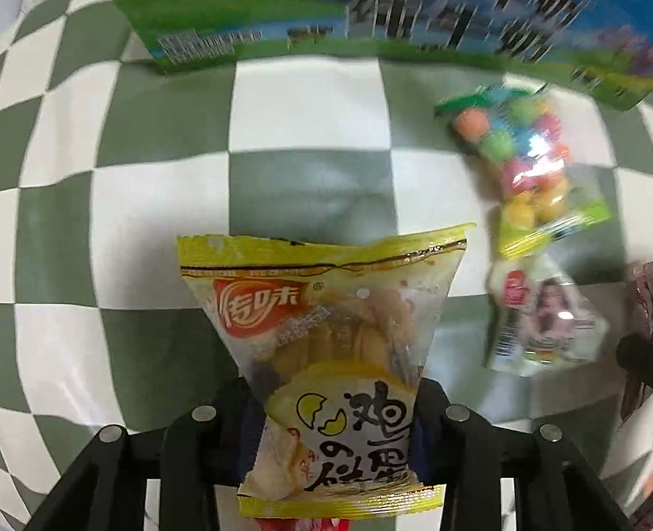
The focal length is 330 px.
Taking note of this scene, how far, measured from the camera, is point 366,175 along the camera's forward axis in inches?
5.82

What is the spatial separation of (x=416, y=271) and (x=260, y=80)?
13.4cm

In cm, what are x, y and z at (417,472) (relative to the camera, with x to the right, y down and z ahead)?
(2.3, 5.3, 6.8)

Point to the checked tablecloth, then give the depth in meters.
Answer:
(156,225), 0.145 meters

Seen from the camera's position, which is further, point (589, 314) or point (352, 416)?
point (589, 314)

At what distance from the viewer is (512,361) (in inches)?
5.49

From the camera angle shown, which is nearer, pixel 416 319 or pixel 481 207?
pixel 416 319

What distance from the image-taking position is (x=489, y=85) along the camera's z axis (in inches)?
5.91

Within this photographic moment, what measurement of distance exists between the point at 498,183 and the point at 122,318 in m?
0.206

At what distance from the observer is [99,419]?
140 millimetres

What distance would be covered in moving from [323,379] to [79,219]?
6.38 inches

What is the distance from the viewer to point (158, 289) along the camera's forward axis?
0.145 m

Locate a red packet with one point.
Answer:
(299, 528)

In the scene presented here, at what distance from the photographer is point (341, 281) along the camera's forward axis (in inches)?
3.22

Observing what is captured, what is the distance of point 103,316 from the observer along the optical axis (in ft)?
0.468

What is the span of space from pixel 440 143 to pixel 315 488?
15.6 cm

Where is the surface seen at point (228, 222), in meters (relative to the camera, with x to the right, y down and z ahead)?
(-0.046, -0.020, 0.146)

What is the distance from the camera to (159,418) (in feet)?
0.465

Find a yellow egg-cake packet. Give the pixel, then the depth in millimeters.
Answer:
(325, 331), 82 millimeters
